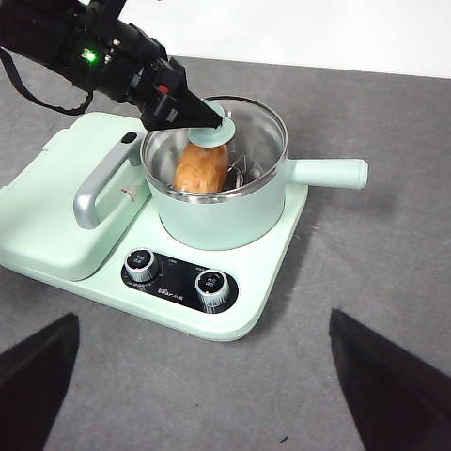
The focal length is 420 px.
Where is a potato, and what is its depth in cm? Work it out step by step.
Location: (202, 166)
Edges: (177, 167), (226, 170)
Apparent size = √((226 - 177)² + (170 - 167)²) = 49 px
Actual size ≈ 5.6 cm
Depth = focal length × actual size / apparent size = 420 × 5.6 / 49 = 48.0 cm
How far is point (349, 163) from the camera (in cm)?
43.9
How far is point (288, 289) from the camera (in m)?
0.491
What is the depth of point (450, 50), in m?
0.679
